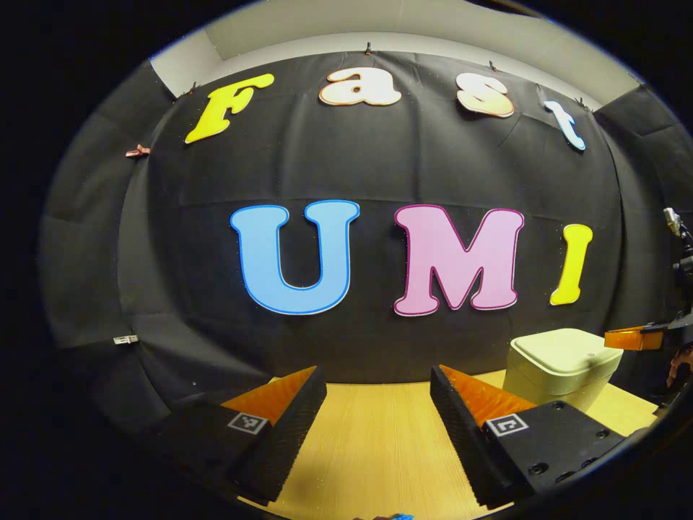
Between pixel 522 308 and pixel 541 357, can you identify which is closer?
pixel 541 357

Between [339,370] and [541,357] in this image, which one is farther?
[339,370]

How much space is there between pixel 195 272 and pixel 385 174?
619 mm

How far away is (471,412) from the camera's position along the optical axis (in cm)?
7.1

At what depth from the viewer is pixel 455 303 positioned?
0.54 meters

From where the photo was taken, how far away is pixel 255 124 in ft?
1.76

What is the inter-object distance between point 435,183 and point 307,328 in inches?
21.45

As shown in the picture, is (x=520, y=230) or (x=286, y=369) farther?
(x=286, y=369)

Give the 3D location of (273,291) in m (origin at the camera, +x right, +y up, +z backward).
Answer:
(-0.189, -0.089, -0.569)

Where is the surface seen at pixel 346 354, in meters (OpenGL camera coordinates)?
(-0.005, -0.304, -0.611)

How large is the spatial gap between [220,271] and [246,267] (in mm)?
97

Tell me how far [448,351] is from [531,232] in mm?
458

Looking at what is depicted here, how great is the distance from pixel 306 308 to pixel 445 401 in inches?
19.80

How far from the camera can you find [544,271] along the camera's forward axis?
1.614ft

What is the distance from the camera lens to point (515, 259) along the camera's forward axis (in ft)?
1.64

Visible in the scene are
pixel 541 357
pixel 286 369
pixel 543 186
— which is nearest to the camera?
pixel 541 357

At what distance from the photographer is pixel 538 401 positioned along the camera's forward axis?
0.21 meters

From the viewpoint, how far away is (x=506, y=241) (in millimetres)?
495

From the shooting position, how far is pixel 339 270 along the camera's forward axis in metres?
0.55

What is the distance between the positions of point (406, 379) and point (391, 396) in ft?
0.26

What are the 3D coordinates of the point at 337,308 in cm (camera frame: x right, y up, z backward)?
(-2.5, -14.1, -58.1)

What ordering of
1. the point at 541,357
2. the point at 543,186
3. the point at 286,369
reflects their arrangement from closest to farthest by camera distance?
the point at 541,357 < the point at 543,186 < the point at 286,369

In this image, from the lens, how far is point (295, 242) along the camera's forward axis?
55.7 cm
